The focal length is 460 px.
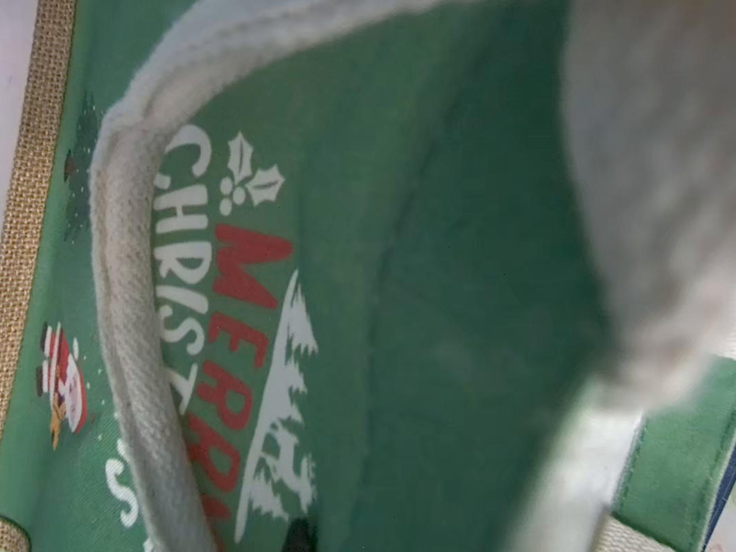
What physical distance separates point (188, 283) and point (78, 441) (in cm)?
9.4

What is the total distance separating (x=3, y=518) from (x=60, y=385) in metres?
0.121

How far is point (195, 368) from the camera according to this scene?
0.114m

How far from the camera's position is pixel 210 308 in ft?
0.372

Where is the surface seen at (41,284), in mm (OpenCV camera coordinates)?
(-171, 4, 225)

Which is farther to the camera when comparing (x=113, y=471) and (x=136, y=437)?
(x=113, y=471)

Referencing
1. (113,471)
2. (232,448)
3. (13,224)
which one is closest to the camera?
(232,448)

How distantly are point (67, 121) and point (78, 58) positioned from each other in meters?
0.032

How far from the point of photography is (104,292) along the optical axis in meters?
0.117

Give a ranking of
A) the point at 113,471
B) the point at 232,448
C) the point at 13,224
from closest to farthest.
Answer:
the point at 232,448 → the point at 113,471 → the point at 13,224

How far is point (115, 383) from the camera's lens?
4.50 inches

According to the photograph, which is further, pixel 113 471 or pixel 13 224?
pixel 13 224

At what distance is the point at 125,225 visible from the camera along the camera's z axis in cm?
11.5

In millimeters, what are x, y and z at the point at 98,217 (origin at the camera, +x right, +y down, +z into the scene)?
(-73, -15, 116)

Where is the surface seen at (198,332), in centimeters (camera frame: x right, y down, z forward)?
(-4.4, 1.3, 11.5)

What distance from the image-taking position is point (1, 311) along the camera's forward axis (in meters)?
0.237

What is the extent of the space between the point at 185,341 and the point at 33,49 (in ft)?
0.741

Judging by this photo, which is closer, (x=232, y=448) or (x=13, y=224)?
(x=232, y=448)

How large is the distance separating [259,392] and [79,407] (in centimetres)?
11.2

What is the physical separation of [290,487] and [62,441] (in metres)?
0.143

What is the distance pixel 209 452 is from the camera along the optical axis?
10.8cm

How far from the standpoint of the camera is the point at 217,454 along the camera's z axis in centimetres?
10.7

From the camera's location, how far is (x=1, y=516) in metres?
0.244
